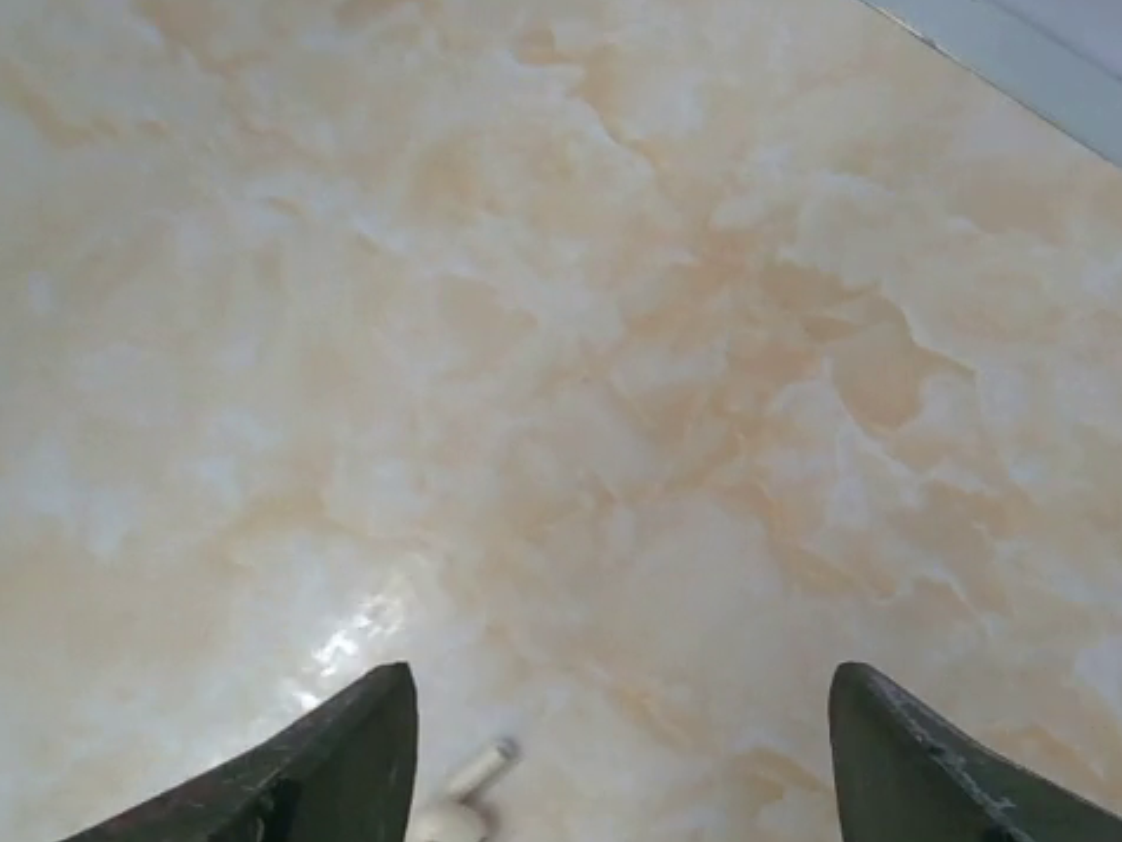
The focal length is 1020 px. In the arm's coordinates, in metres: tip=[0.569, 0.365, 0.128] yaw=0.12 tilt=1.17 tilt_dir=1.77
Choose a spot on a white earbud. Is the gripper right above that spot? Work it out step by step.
White earbud: at (453, 829)
Where the gripper would land: (701, 748)
Gap right in the picture ≈ -0.061 m
Gap up in the picture ≈ -0.018 m
Picture right, in the arm's axes = (cos(yaw), sin(yaw)) = (cos(0.12), sin(0.12)) = (0.993, 0.120)
Picture up, in the arm's axes = (-sin(yaw), cos(yaw)) = (-0.120, 0.993)
Move = gap right × picture right + gap up × picture up = -0.061 × (0.993, 0.120) + (-0.018) × (-0.120, 0.993) = (-0.058, -0.025) m
Target = tip + move = (0.569, 0.365) + (-0.058, -0.025) = (0.511, 0.340) m
Length of the move = √((-0.058)² + (-0.025)²) = 0.063 m
Lined up (within 0.02 m)? 0.063 ≥ 0.02, so no
